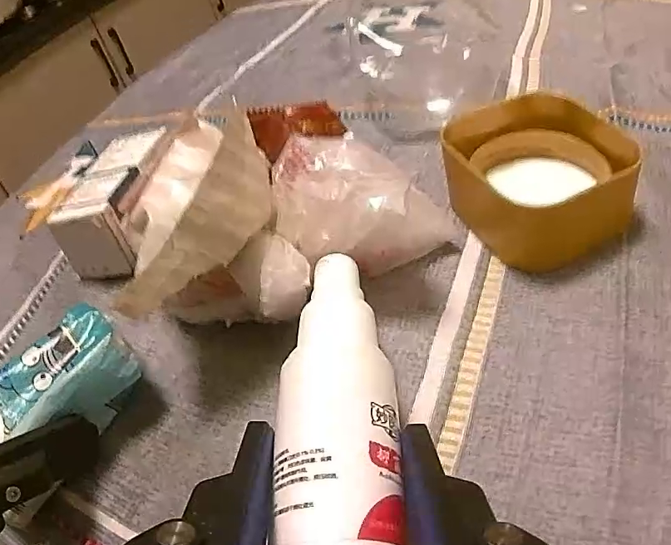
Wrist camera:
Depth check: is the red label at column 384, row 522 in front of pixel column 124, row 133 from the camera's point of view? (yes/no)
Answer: yes
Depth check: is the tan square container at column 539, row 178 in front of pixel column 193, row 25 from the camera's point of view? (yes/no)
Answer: yes
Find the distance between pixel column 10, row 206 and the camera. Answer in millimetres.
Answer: 322
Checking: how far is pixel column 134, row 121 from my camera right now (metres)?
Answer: 0.361
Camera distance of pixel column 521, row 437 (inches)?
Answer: 5.1
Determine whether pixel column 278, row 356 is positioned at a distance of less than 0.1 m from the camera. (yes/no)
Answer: no
